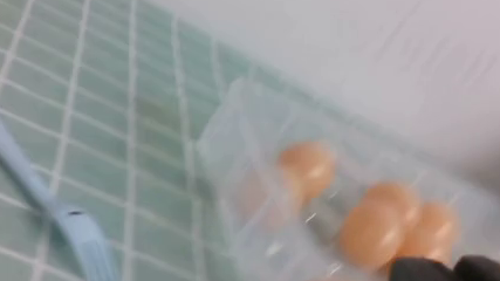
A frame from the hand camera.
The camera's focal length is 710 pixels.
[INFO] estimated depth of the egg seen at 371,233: 19.5 inches
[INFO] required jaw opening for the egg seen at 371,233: 1.6 inches
